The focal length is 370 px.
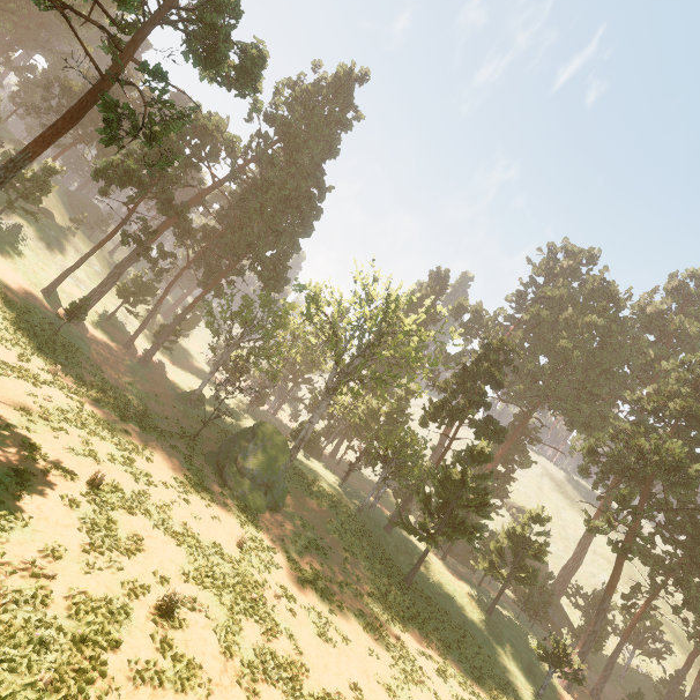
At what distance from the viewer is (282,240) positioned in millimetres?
39517

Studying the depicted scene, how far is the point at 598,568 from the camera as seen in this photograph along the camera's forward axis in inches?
2686

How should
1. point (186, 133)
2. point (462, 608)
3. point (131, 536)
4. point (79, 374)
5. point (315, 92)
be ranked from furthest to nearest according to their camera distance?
1. point (315, 92)
2. point (186, 133)
3. point (462, 608)
4. point (79, 374)
5. point (131, 536)

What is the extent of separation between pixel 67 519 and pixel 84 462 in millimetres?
4456

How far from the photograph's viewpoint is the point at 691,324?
55.0 metres

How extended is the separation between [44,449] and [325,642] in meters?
15.8

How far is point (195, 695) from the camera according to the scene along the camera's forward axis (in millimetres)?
10940

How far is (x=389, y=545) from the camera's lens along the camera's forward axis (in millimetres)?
36380

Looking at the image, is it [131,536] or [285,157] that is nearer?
[131,536]

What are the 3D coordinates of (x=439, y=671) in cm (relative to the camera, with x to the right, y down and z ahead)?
(556, 1984, 2312)

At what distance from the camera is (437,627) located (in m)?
29.0

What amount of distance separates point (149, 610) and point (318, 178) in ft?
131

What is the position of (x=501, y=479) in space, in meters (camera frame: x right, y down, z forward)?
(23.38, 19.88, 56.71)

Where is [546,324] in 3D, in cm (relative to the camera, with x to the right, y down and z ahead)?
(3111, -417, 5760)

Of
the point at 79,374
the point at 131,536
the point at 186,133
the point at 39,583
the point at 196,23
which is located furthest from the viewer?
the point at 186,133

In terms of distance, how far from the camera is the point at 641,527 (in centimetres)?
3893

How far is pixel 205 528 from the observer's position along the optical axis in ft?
64.3

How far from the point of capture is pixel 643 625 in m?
48.8

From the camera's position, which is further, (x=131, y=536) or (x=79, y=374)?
(x=79, y=374)

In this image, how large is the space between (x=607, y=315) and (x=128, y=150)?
64.3 meters

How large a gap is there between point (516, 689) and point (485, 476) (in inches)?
603

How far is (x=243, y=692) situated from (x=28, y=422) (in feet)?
47.1

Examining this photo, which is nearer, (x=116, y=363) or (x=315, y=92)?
(x=116, y=363)
